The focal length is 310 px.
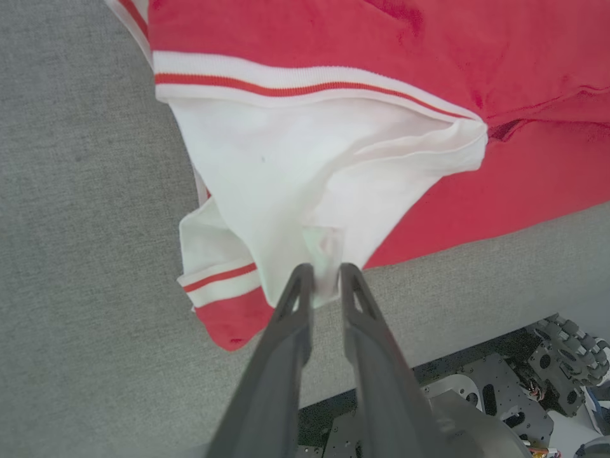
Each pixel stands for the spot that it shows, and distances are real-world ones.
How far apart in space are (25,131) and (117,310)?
98 mm

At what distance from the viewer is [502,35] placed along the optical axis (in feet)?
0.57

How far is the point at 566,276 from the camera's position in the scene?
0.812 feet

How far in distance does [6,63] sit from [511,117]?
0.885ft

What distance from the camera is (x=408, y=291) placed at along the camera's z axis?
0.693ft

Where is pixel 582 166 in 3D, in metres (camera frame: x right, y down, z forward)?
(0.209, -0.048, 0.213)

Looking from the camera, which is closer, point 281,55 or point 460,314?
point 281,55

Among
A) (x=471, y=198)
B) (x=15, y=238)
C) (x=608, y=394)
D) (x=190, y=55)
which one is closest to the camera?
(x=190, y=55)

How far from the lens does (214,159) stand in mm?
131

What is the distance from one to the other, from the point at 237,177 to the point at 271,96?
0.123ft

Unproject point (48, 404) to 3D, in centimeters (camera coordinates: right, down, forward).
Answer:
(-14.2, 9.7, 17.3)

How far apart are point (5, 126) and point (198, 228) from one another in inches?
4.02

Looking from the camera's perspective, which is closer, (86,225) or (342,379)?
(86,225)

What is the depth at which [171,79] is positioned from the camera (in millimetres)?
126

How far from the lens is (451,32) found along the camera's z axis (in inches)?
6.46

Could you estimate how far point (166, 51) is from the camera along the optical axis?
0.13 m

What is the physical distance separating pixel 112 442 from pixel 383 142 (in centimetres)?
23.2

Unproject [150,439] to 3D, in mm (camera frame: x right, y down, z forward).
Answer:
(-96, 131, 191)

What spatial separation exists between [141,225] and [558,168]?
27.4 centimetres

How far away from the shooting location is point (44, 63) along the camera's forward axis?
0.15 m

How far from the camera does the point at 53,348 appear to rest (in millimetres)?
168

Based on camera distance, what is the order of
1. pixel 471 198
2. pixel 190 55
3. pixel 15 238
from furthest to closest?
pixel 471 198, pixel 15 238, pixel 190 55

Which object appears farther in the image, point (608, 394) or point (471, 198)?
point (608, 394)
